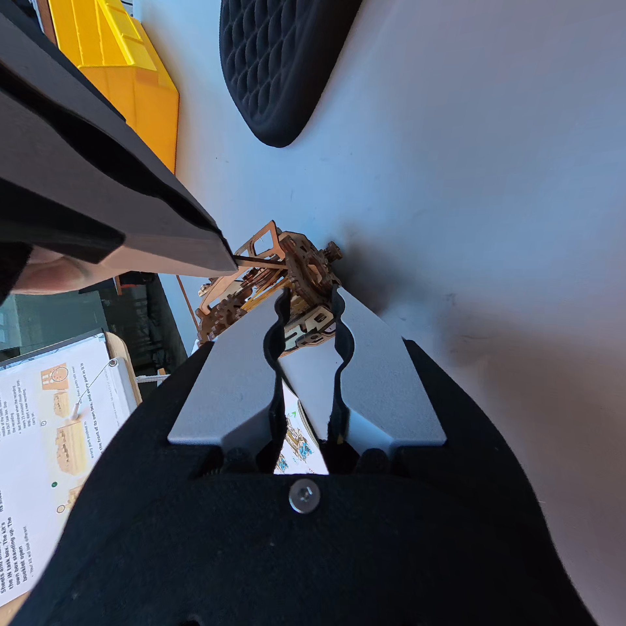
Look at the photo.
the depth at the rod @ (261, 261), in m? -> Depth: 0.141 meters.
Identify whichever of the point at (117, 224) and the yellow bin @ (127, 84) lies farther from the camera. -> The yellow bin @ (127, 84) is further away.
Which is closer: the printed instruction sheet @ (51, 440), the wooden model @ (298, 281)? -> The wooden model.
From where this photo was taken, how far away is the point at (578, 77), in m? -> Maybe 0.086 meters.
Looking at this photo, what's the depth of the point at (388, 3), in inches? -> 4.9 inches or so.
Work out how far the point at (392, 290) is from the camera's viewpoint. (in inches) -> 6.2 inches.
